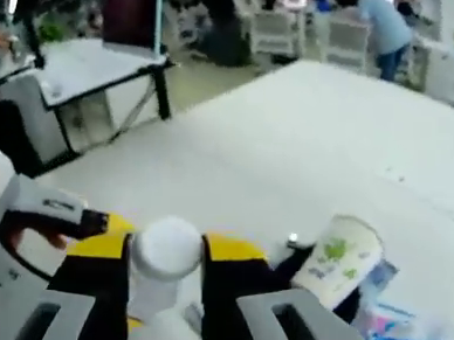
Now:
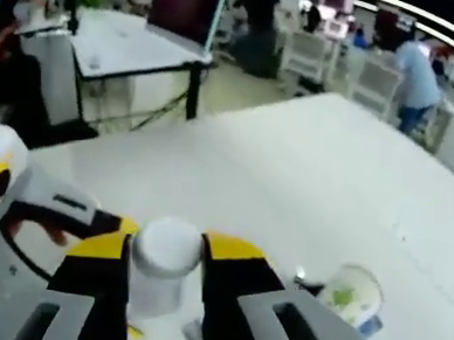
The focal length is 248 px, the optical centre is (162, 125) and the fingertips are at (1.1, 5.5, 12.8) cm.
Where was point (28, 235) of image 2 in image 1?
[30, 244]
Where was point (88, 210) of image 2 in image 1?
[76, 210]
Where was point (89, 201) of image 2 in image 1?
[76, 202]
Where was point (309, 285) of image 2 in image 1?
[302, 247]
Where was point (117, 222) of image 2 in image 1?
[105, 218]
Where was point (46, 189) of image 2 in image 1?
[35, 196]
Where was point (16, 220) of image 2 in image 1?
[16, 230]
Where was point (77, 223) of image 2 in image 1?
[68, 224]
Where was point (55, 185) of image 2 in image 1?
[42, 191]
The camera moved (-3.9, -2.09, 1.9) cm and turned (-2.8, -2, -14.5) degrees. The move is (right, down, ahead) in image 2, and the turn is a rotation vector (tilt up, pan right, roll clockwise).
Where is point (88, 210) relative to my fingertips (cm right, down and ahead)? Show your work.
Same point in image 1: (76, 210)
Lens distortion: significant, but it mostly cancels in the depth
Corrected for the turn = (76, 210) rotated by (2.8, 2, 14.5) degrees = (70, 173)
Disparity in y = 173 - 210 = -37 px
Pixels from centre = 173 - 125 = 48 px
Depth = (focal length * move down - pixels from centre * move ahead) / disparity = (248 * (-2.09) - 48 * 1.9) / (-37) = (-518.32 - 91.2) / (-37) = -609.52 / (-37) = 16.5 cm
Right of the camera: about -5.4 cm
Down from the camera: about 6.2 cm
From the fingertips = (right, down, depth) - fingertips = (-5.4, 6.2, 16.5) - (1.1, 5.5, 12.8) = (-6.5, 0.7, 3.7) cm
Between the fingers? no
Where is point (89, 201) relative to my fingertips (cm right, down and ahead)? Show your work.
Same point in image 1: (76, 202)
Lens distortion: significant, but it mostly cancels in the depth
Corrected for the turn = (76, 202) rotated by (2.8, 2, 14.5) degrees = (72, 166)
Disparity in y = 166 - 201 = -35 px
Pixels from centre = 166 - 125 = 41 px
Depth = (focal length * move down - pixels from centre * move ahead) / disparity = (248 * (-2.09) - 41 * 1.9) / (-35) = (-518.32 - 77.9) / (-35) = -596.22 / (-35) = 17.0 cm
Right of the camera: about -5.4 cm
Down from the camera: about 5.6 cm
From the fingertips = (right, down, depth) - fingertips = (-5.4, 5.6, 17.0) - (1.1, 5.5, 12.8) = (-6.5, 0.1, 4.2) cm
Between the fingers? no
